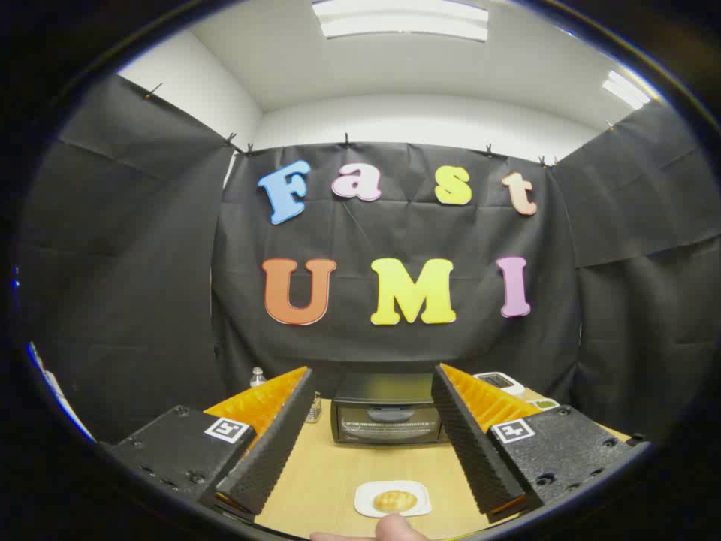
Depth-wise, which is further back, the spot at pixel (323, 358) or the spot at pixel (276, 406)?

the spot at pixel (323, 358)

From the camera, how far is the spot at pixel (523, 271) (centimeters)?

94.2 centimetres

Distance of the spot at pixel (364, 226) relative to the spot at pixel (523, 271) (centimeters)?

77.7 centimetres

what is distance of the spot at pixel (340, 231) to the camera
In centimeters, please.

103.4 centimetres

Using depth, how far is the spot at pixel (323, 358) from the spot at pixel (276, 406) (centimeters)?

86.3 centimetres

